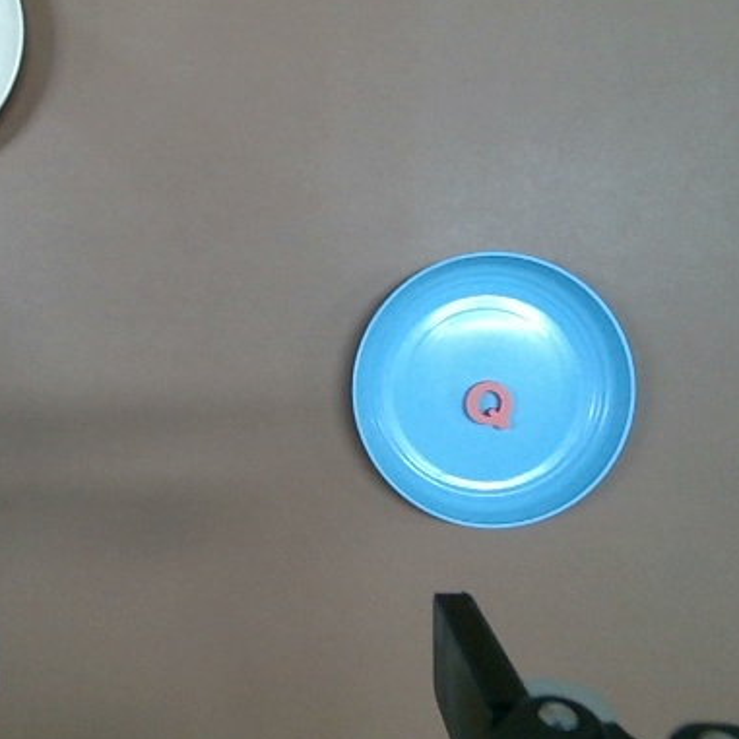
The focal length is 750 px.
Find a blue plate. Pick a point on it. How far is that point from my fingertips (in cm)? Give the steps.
Where the fingertips would meet: pixel (214, 606), depth ≈ 16.4 cm
Blue plate: pixel (495, 367), depth ≈ 55.0 cm
Ahead = object depth - fingertip depth = 55.0 - 16.4 = 38.6 cm
Right of the fingertips ≈ 18.0 cm
Down from the fingertips ≈ -3.4 cm
Total distance = √(ahead² + right² + down²) = √(38.6² + 18.0² + (-3.4)²) = 42.7 cm
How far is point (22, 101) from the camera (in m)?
0.590
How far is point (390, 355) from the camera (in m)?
0.554
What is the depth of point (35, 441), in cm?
59.9
